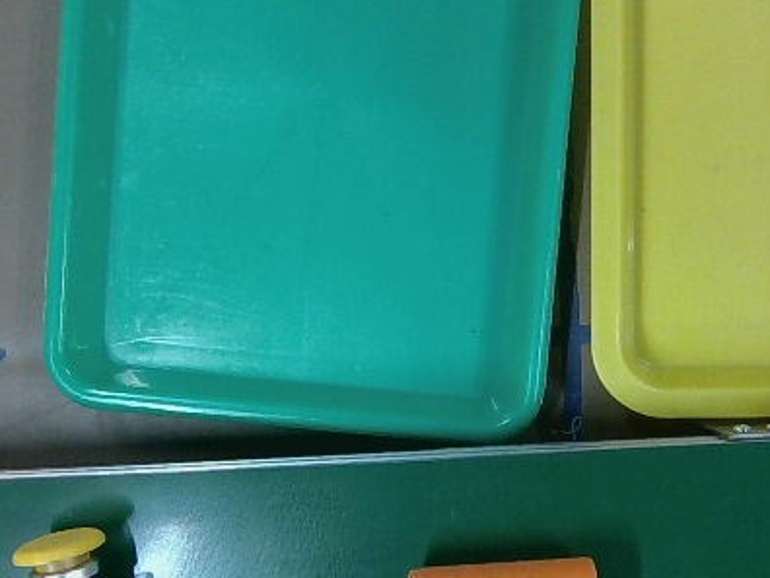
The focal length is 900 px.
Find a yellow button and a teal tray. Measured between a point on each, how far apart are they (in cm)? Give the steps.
Yellow button: pixel (65, 545), depth ≈ 39.9 cm
Teal tray: pixel (310, 143), depth ≈ 46.4 cm
Difference in the image plane ≈ 21.9 cm
Depth difference = 46.4 − 39.9 = 6.5 cm
Total distance = √(difference in the image plane² + depth difference²) = √(21.9² + 6.5²) = 22.8 cm
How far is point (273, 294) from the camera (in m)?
0.471
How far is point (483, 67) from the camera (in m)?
0.458
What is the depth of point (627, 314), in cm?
44.7
